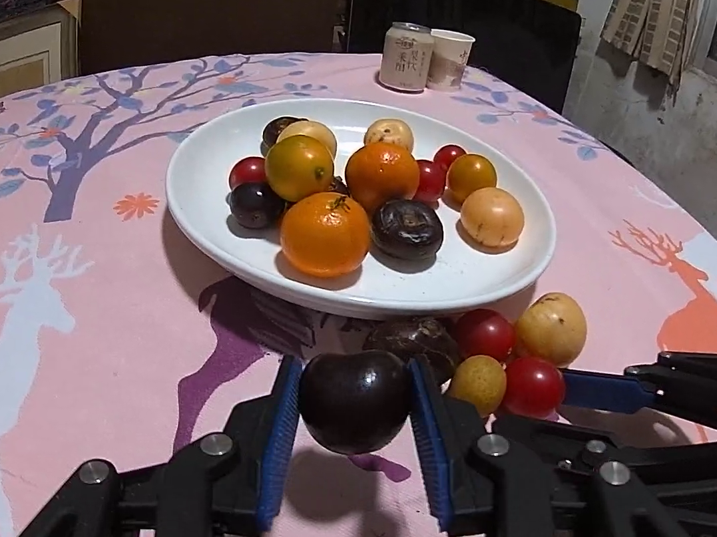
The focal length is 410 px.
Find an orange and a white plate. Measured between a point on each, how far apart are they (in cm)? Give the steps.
Orange: pixel (323, 229), depth ~ 19.4 cm
White plate: pixel (467, 277), depth ~ 23.3 cm
Difference across the image ~ 8.4 cm
Depth difference = 23.3 - 19.4 = 3.9 cm
Distance = sqrt(difference across the image**2 + depth difference**2) = sqrt(8.4**2 + 3.9**2) = 9.3 cm
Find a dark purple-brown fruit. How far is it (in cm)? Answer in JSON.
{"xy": [357, 400], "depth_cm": 10.6}
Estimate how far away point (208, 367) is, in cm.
17.5
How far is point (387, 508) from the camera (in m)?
0.139
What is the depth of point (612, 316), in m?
0.236
